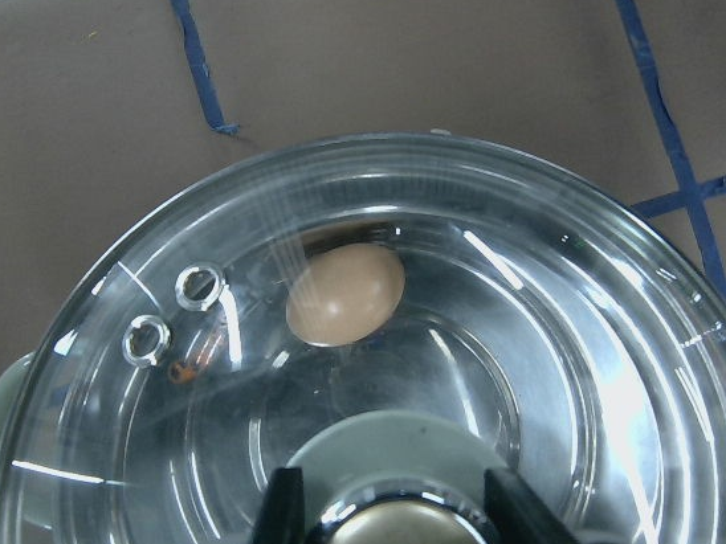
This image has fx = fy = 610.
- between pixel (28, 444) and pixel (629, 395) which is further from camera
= pixel (629, 395)
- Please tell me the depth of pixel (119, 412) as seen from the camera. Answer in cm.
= 22.2
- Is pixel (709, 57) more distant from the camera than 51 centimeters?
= no
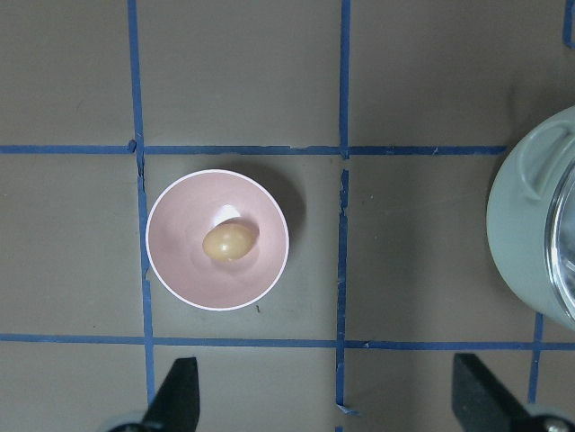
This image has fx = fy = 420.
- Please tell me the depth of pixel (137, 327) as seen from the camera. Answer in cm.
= 52.0
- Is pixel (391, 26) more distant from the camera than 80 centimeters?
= no
